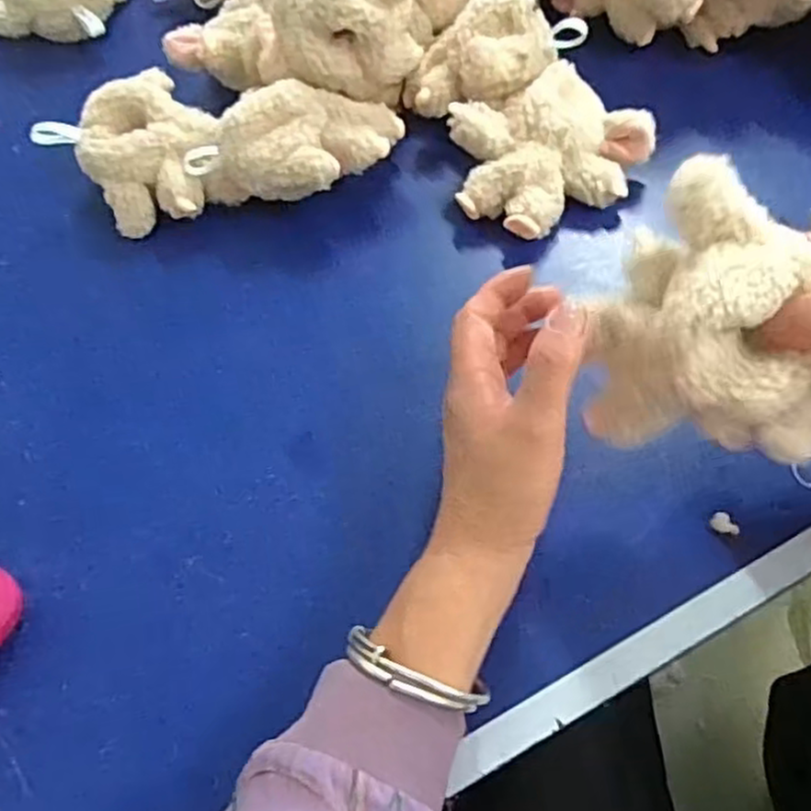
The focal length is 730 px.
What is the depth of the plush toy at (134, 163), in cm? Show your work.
Endpoints: (90, 94), (201, 213)
Real span ≈ 11.5 cm
Span in the image = √((201 - 90)² + (213 - 94)²) = 163 px
Distance from the camera = focal length · real span / span in the image = 730 · 11.5 / 163 = 51.5 cm
